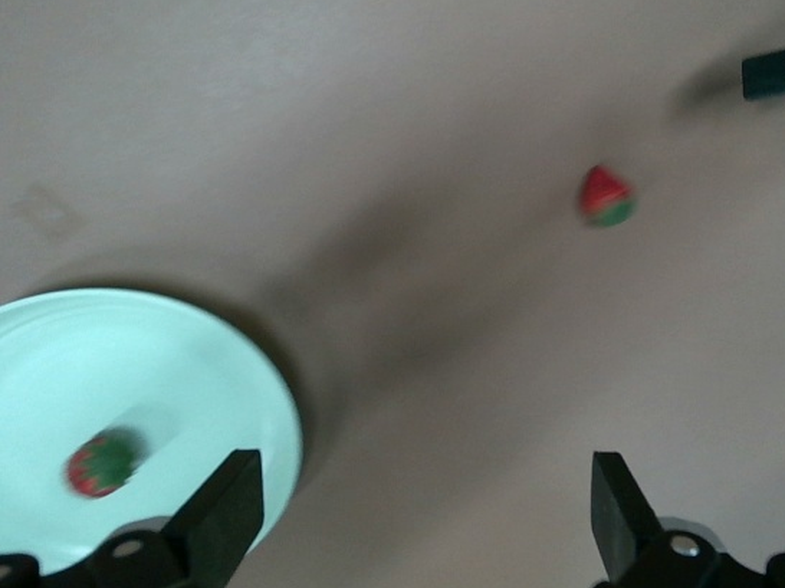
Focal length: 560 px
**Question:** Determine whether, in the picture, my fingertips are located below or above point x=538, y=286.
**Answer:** Below.

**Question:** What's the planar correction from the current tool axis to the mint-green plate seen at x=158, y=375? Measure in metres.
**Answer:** 0.164 m to the left; 0.022 m down.

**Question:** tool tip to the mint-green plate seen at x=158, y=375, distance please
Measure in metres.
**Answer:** 0.223 m.

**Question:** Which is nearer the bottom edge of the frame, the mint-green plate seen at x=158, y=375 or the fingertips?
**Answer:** The fingertips.

